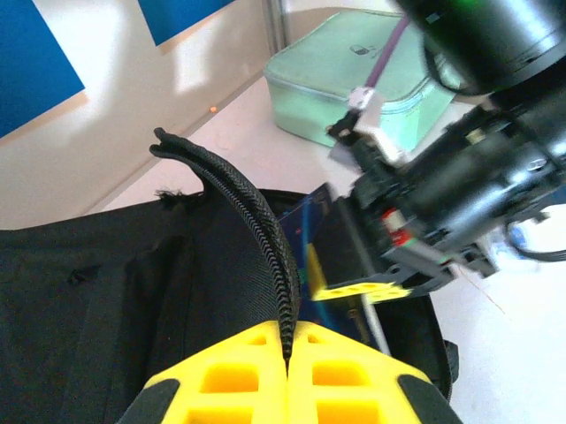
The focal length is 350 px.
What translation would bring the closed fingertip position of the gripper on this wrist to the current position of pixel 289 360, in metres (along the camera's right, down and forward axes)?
(0.000, -0.004, -0.023)

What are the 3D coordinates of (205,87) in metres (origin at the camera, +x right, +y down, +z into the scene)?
(-0.139, -0.221, 0.620)

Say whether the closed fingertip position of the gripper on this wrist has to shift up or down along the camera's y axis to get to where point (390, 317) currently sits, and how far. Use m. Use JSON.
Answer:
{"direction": "down", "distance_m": 0.045}

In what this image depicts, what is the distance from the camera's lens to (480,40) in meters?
0.129

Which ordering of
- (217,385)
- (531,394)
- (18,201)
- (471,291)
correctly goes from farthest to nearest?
(18,201)
(471,291)
(531,394)
(217,385)

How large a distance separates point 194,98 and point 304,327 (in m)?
0.591

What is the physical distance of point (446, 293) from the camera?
1.092 ft

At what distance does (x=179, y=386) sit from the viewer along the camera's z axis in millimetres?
62

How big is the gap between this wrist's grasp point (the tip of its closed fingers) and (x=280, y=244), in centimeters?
2.6

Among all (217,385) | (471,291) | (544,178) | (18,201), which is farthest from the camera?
(18,201)

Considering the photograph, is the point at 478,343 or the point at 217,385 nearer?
the point at 217,385

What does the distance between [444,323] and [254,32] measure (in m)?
0.611

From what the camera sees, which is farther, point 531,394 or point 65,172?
point 65,172

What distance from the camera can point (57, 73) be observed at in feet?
1.372

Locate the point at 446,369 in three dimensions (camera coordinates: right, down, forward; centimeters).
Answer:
(10.6, 10.3, 22.5)

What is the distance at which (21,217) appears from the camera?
0.439 meters

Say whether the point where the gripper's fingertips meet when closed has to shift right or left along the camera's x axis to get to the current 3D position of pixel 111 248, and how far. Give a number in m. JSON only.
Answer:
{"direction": "left", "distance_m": 0.161}

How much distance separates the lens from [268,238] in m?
0.098

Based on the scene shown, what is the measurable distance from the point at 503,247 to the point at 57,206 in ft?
1.804

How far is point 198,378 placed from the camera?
64 mm

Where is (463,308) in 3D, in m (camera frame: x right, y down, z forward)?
(0.168, 0.091, 0.321)

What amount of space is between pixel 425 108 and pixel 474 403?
0.333 meters

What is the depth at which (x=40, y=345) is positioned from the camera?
10.57 inches

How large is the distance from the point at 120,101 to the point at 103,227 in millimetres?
244

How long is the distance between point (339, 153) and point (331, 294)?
0.335 ft

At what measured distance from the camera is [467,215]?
0.162 metres
